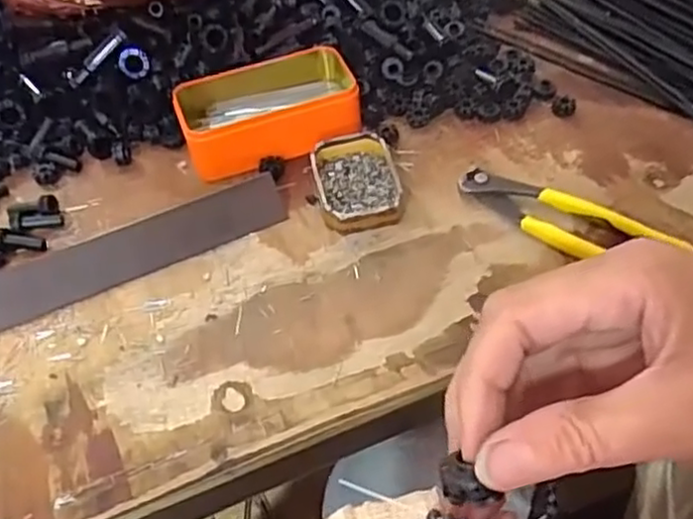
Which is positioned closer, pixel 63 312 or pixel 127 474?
pixel 127 474

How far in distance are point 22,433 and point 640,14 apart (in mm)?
593

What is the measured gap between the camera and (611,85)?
595 millimetres

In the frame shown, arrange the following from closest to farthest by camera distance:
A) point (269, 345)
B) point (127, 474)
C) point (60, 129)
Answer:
1. point (127, 474)
2. point (269, 345)
3. point (60, 129)

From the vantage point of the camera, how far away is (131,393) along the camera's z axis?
1.479 ft

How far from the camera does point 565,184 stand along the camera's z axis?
0.533m

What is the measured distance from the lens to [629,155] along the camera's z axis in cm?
54.5

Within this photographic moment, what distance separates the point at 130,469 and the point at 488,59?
1.447ft

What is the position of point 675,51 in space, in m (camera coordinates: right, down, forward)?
(0.275, -0.174, 0.593)

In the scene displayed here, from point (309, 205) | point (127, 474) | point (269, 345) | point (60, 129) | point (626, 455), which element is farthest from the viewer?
point (60, 129)

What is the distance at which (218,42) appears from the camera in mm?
586

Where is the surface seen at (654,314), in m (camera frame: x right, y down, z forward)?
(0.089, 0.016, 0.205)

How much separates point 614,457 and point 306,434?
0.837 ft

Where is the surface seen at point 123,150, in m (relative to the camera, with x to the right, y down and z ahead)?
(-0.184, -0.090, 0.585)

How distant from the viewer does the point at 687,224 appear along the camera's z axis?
0.497 m

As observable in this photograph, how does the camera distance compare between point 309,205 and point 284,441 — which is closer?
point 284,441

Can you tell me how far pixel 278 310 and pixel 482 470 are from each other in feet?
0.965

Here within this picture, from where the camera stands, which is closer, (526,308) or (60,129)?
(526,308)

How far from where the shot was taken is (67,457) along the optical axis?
423mm

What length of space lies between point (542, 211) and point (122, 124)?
1.158 feet

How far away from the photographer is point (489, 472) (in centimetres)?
20.4

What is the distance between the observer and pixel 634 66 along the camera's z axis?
1.960ft

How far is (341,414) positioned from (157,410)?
11.5 centimetres
